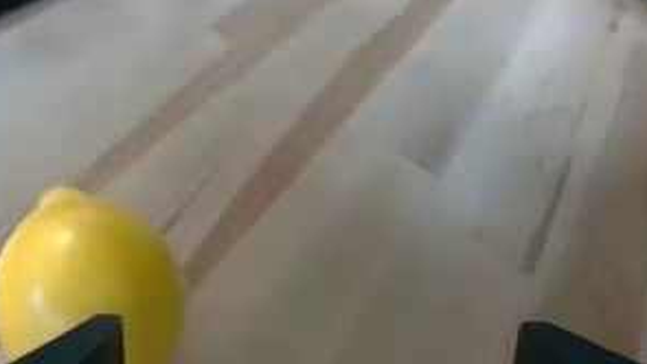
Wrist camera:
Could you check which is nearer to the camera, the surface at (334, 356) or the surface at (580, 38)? the surface at (334, 356)
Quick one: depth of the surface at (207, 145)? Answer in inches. roughly 9.9 in
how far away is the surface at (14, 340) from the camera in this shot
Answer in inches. roughly 5.8 in
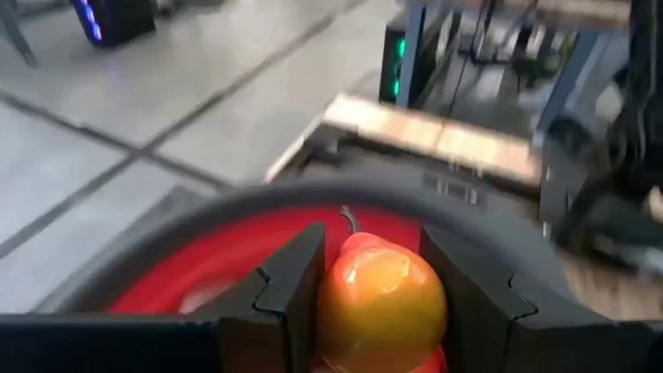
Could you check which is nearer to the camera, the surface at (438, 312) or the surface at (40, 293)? the surface at (438, 312)
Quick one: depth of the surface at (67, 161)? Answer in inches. roughly 74.2 in
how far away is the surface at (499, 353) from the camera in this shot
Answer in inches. roughly 2.5 in
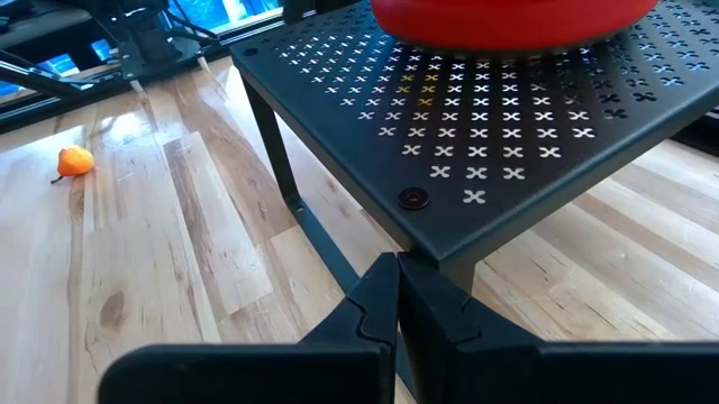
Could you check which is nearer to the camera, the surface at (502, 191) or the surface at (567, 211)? the surface at (502, 191)
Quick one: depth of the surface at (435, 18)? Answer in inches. roughly 6.1 in
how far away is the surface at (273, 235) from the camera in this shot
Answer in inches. roughly 11.8 in
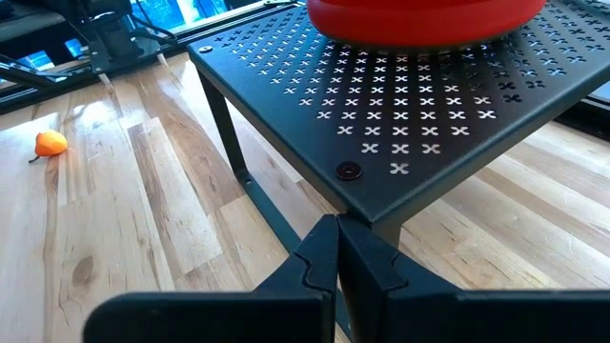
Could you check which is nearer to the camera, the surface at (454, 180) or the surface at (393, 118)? the surface at (454, 180)
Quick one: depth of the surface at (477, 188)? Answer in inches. roughly 10.5 in
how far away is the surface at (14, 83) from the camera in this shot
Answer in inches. roughly 21.8 in
